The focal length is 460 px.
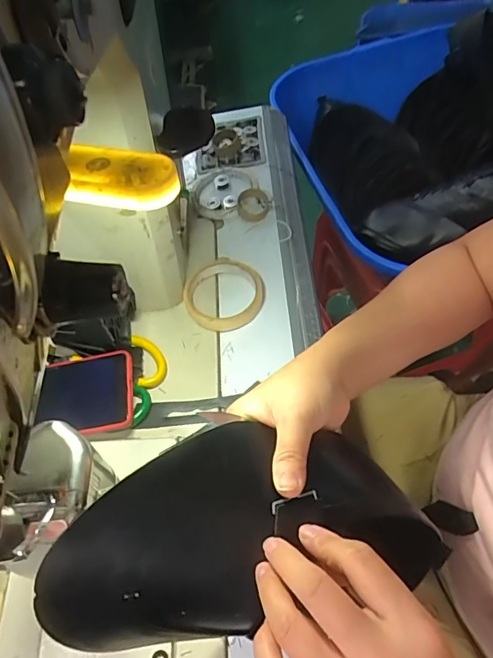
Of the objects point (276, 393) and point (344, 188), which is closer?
point (276, 393)

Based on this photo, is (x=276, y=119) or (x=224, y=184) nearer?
(x=224, y=184)

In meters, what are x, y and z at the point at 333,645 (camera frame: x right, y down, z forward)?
(0.039, 0.143, 0.203)

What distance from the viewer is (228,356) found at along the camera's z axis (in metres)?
0.494

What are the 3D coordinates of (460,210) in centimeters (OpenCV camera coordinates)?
(31.7, -17.5, 68.0)

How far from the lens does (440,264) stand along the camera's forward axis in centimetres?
40.9

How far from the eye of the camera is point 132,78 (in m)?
0.323

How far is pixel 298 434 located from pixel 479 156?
2.342ft

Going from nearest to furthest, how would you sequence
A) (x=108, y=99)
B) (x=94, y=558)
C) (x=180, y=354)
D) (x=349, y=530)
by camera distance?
(x=94, y=558) < (x=349, y=530) < (x=108, y=99) < (x=180, y=354)

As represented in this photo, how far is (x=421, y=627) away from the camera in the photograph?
20.1 cm

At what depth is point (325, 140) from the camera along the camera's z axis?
0.924 meters

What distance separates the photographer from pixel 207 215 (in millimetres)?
613

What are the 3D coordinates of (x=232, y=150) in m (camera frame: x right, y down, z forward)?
(-0.021, -0.261, 0.672)

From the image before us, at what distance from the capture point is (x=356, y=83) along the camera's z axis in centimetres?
97.9

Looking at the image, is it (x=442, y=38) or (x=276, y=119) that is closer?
(x=276, y=119)

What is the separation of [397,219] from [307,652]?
599mm

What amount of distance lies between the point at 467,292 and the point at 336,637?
30.0cm

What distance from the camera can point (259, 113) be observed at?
0.721 m

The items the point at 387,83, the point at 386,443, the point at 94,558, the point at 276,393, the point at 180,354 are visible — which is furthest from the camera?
the point at 387,83

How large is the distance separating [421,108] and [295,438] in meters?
0.869

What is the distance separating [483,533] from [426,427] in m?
0.180

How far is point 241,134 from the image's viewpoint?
0.693 metres

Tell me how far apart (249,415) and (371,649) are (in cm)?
14.2
